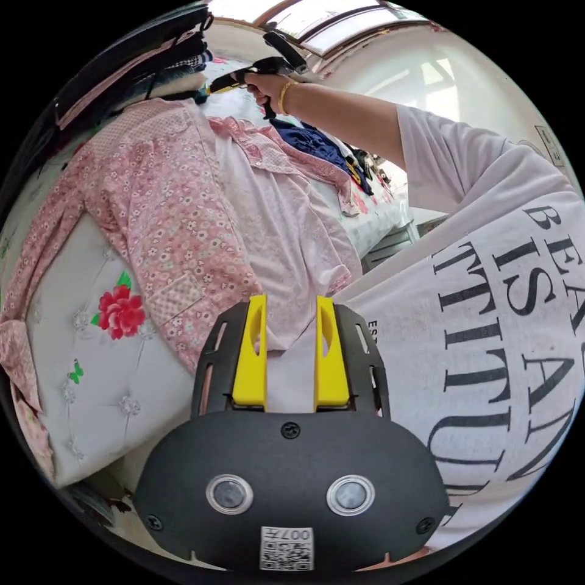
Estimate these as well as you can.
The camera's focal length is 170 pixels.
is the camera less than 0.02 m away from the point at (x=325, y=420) nope
